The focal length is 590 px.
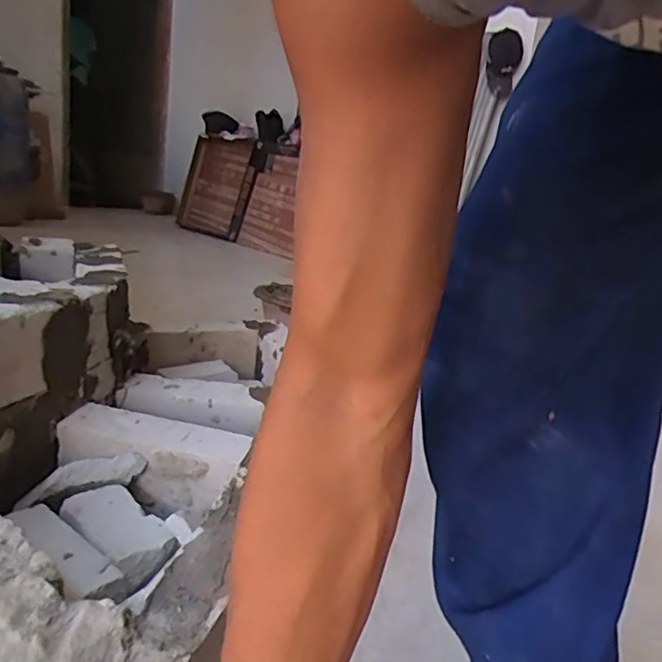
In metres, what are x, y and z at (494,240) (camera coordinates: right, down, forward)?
(0.113, -0.063, 0.405)

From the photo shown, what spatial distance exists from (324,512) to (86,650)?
0.245 m

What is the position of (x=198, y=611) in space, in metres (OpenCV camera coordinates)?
(-0.108, 0.230, 0.480)

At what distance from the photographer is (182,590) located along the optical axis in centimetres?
50.0

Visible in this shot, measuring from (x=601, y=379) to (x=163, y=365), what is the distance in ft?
2.881

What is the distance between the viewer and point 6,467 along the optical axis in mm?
695

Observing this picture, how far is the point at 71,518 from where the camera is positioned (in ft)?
2.168

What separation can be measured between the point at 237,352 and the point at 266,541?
3.084 feet

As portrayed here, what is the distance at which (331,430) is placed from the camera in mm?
317

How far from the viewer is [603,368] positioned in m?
0.433

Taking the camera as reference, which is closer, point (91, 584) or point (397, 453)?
point (397, 453)

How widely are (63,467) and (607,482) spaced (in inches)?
23.31

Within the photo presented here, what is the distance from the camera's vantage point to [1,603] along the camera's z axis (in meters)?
0.447

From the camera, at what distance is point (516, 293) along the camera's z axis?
0.405 metres

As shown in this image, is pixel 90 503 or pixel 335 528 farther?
pixel 90 503

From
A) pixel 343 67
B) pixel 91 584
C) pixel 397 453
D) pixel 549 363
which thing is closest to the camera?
pixel 343 67

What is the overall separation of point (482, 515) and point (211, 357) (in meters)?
0.851

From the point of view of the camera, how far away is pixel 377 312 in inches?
11.31

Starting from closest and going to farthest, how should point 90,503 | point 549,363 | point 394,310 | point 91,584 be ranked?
point 394,310
point 549,363
point 91,584
point 90,503

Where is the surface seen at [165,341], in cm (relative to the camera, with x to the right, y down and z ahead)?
(-32.4, 2.0, 114.4)

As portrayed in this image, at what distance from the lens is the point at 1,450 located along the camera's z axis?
0.683 meters

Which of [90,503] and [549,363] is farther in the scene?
[90,503]

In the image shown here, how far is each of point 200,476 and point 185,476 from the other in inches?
0.88
